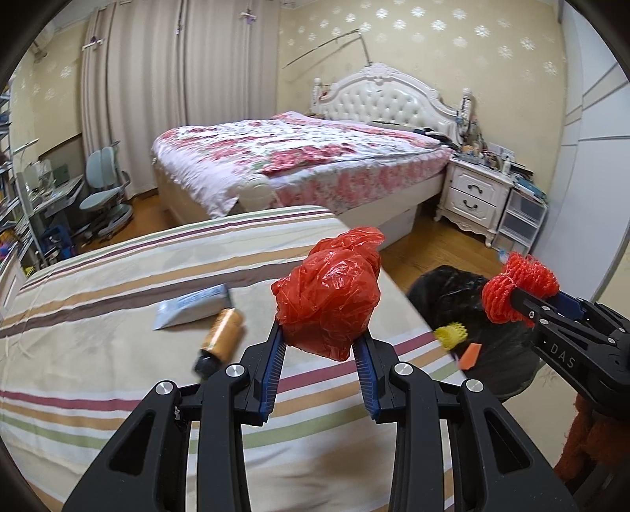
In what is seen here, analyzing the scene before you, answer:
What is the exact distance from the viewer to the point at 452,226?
1773 mm

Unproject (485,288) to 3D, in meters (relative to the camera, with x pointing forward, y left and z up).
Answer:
(0.182, -0.152, -0.021)

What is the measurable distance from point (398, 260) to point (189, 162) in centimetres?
121.5

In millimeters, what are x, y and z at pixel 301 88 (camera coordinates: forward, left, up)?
(2627, 223, 2391)

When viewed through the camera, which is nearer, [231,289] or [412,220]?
[231,289]

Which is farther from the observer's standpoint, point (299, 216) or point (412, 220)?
point (412, 220)

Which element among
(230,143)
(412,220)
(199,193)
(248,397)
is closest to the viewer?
(248,397)

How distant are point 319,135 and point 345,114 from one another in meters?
1.465

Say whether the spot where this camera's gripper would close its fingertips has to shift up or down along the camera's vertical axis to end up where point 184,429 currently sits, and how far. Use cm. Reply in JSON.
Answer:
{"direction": "down", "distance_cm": 1.9}

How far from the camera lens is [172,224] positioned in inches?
66.71

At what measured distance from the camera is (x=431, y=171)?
54.27 inches

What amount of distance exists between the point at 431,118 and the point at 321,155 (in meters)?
1.642

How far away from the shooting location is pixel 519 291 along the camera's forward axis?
143 mm

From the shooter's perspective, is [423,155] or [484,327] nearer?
[484,327]

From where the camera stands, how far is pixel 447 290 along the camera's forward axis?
16.31 inches

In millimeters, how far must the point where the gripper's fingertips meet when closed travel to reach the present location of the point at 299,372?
81

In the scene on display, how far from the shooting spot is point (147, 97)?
1571mm

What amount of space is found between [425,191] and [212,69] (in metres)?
2.656

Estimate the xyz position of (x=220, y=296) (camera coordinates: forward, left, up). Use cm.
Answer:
(21.5, 9.3, -3.0)

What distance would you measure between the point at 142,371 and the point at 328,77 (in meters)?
3.228

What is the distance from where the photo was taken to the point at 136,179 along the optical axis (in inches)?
78.80

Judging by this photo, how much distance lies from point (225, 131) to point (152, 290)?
185.6 cm

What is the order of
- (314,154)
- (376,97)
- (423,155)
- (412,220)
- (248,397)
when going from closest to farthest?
(248,397), (314,154), (423,155), (412,220), (376,97)

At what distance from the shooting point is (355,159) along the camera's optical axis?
87.8cm

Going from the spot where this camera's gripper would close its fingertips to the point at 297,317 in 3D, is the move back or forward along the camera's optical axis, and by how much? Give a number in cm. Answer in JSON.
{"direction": "back", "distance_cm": 3.5}

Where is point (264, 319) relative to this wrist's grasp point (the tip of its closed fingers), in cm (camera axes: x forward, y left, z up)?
(10.2, 5.3, -2.0)

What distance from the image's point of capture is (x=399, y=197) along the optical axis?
1214 mm
